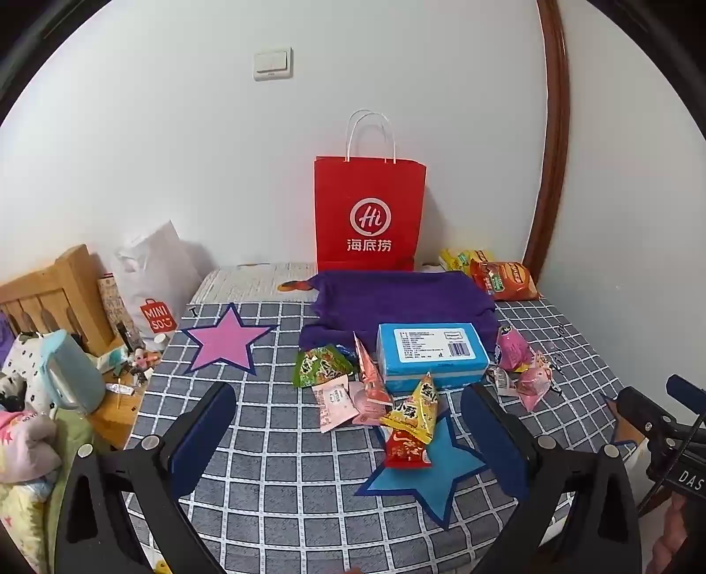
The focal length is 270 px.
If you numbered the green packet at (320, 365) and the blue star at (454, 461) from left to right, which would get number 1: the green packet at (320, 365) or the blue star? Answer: the green packet
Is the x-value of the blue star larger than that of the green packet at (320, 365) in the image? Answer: yes
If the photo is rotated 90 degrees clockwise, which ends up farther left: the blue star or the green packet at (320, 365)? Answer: the blue star
